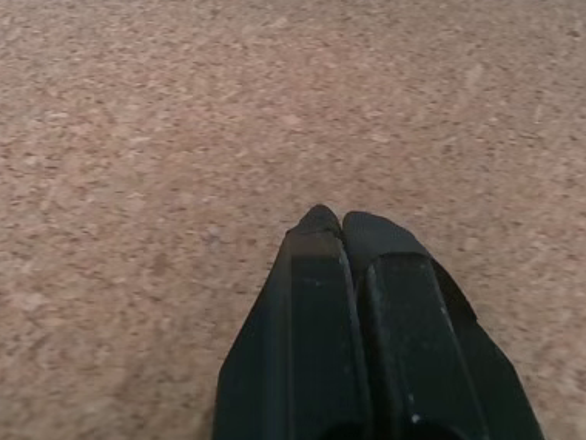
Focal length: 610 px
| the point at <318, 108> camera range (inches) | 5.2 |
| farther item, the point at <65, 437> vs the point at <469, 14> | point at <469, 14> |
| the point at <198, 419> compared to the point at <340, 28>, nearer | point at <198, 419> |
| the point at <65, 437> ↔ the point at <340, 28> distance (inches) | 4.3 |
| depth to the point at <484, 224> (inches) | 4.5 |
